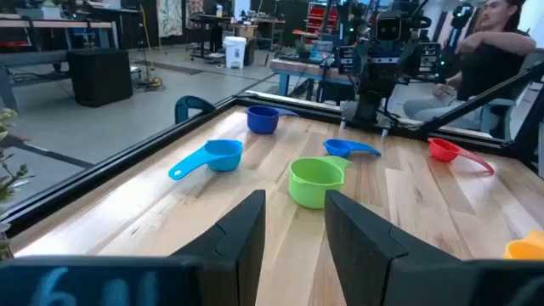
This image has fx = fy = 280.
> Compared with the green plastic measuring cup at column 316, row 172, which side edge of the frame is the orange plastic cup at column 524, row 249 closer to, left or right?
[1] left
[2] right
[2] right
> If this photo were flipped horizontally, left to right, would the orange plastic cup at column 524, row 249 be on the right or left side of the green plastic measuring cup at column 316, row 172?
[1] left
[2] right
[1] left
